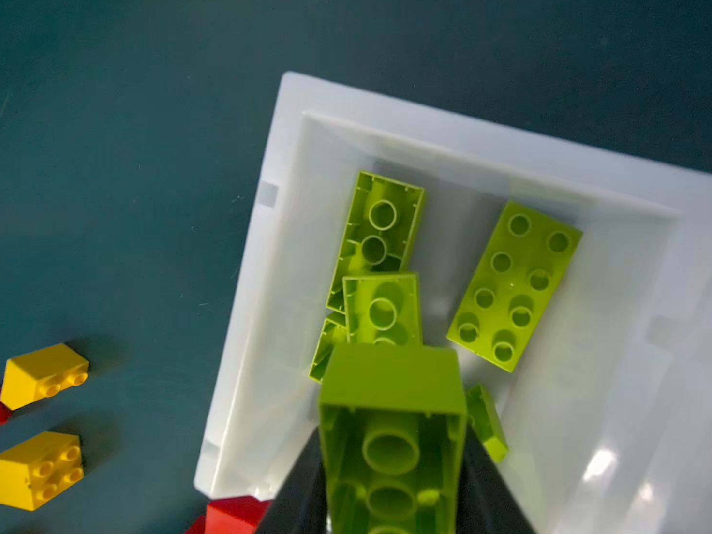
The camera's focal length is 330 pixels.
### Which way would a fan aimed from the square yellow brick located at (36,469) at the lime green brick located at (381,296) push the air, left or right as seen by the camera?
right

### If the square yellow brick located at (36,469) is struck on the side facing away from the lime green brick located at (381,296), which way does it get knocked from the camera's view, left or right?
right

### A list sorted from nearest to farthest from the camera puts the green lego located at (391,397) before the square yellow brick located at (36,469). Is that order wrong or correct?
correct

